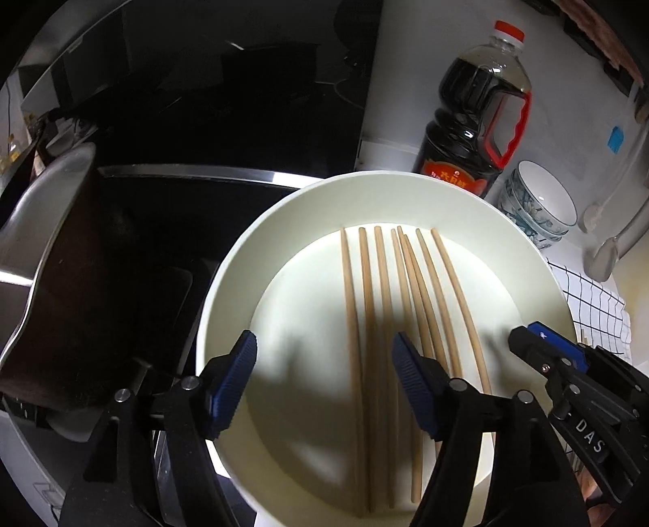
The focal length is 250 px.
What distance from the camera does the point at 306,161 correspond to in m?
0.279

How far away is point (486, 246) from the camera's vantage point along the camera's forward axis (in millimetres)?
218

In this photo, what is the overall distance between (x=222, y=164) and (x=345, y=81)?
199 millimetres

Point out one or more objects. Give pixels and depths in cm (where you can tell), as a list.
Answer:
- white plate (227,300): 14.3 cm
- metal pan (53,264)

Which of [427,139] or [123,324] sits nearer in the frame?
[123,324]

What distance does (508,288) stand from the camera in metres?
0.211

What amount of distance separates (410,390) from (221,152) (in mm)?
333

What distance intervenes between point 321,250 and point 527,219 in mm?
262

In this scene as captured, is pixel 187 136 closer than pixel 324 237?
No

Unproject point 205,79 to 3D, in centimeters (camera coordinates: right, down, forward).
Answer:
(-13.6, -21.9, 19.6)

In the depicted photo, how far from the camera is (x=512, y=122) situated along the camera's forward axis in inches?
8.83

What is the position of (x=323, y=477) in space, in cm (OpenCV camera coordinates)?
(-0.1, 13.8, 12.5)

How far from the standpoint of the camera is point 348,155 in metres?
0.261

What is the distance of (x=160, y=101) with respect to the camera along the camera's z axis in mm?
220

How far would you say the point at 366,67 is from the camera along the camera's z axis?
171mm

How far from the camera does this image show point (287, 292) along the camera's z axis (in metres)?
0.195

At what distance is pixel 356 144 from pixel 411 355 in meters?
0.232

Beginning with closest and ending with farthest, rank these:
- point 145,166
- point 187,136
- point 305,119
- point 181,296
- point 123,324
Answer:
point 123,324
point 181,296
point 305,119
point 187,136
point 145,166
